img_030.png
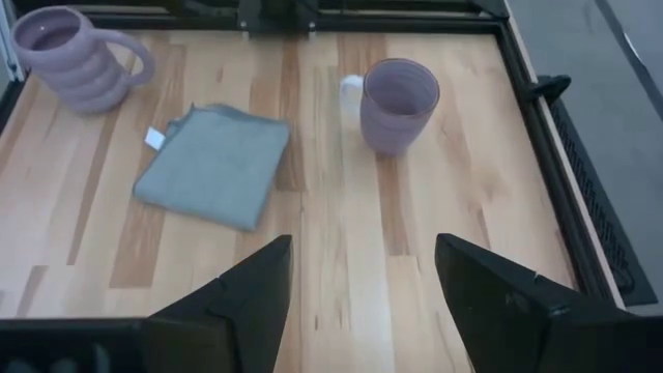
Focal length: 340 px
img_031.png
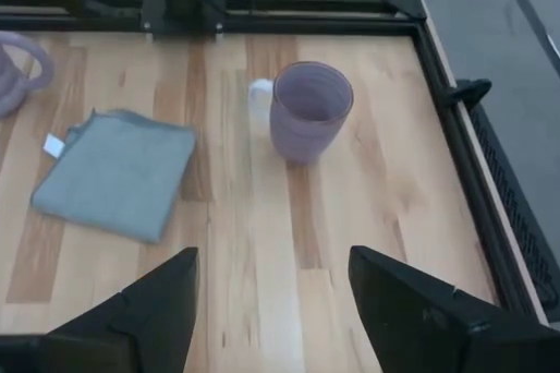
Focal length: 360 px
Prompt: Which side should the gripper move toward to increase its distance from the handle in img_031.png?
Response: right

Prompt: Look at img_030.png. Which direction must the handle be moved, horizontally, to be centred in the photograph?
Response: right

